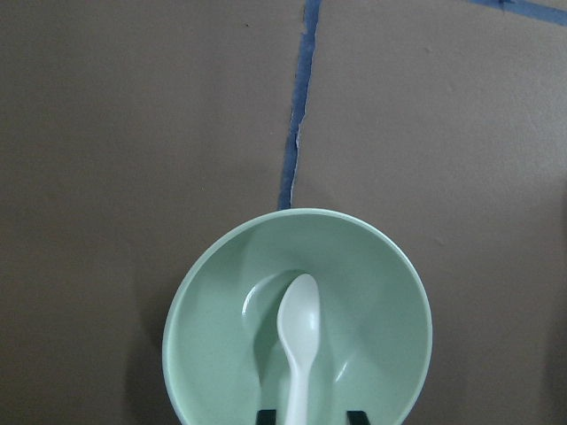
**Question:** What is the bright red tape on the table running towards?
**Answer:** The tape on the table is blue, not red, and it runs towards the bowl.

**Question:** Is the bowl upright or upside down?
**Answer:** Upright

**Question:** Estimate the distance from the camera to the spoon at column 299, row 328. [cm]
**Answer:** 23 cm

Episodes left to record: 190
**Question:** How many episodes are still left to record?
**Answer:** 190 episodes

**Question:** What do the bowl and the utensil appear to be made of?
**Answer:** They both seem to be made of plastic.

